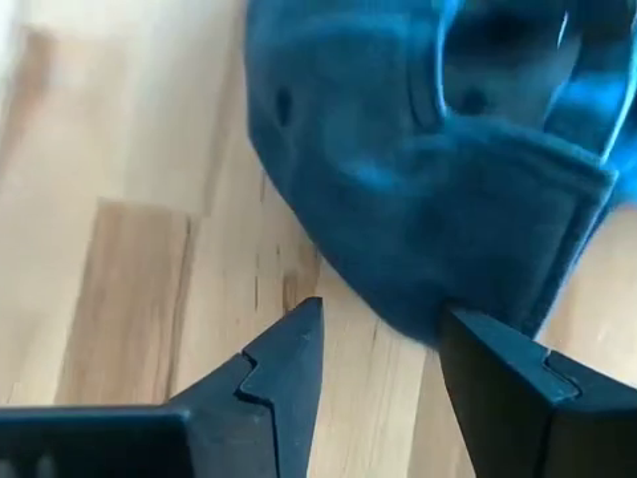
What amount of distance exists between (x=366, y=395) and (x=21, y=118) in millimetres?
162

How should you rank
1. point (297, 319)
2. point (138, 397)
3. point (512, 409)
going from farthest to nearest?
point (138, 397) → point (297, 319) → point (512, 409)

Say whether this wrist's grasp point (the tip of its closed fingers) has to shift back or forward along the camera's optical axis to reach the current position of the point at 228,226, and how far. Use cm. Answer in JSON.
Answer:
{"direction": "forward", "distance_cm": 5.0}

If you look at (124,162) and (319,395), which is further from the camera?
(124,162)

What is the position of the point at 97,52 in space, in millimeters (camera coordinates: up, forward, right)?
(70, 167, -83)

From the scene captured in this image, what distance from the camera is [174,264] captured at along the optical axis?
0.16 meters

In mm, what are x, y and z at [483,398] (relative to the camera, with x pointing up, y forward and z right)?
(-29, 77, 30)

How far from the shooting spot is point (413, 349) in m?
0.15

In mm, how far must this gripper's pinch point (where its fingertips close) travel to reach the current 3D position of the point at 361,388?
53

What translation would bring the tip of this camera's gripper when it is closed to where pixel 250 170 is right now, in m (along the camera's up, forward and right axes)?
(0.044, 0.051, -0.042)

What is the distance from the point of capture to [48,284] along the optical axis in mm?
160

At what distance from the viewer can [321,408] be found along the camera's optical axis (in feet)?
0.49

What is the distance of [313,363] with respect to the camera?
87mm

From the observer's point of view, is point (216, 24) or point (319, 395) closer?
point (319, 395)

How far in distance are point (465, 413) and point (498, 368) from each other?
2.0 centimetres

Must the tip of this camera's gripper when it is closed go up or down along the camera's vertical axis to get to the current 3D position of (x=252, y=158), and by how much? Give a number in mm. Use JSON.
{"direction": "up", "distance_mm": 49}

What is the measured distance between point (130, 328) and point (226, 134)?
77 millimetres

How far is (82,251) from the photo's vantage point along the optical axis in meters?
0.16

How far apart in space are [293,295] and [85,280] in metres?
0.07

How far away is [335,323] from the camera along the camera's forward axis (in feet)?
0.50

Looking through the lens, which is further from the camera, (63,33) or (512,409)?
(63,33)

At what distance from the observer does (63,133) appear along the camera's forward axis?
165mm

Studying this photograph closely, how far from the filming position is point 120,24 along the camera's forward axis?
167mm

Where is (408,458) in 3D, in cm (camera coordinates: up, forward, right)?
(-7.6, 14.6, 3.1)

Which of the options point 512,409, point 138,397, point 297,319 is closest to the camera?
point 512,409
